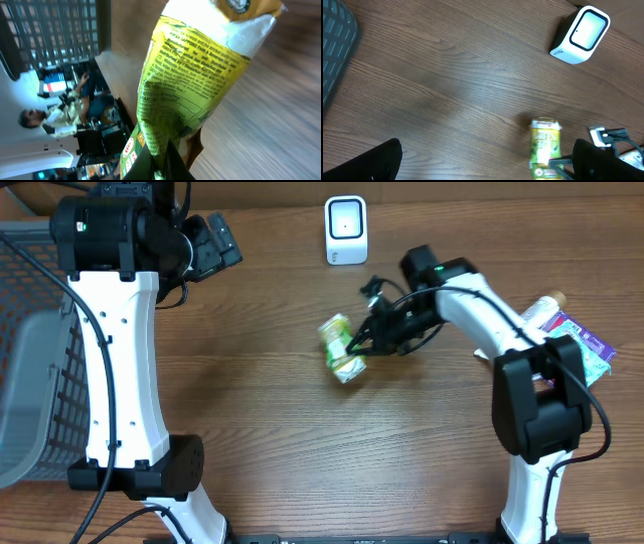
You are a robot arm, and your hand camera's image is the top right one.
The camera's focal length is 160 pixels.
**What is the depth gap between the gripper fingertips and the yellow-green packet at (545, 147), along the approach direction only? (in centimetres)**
18.1 cm

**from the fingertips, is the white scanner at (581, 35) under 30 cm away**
no

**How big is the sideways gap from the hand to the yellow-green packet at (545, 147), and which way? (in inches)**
right: 5.0 in

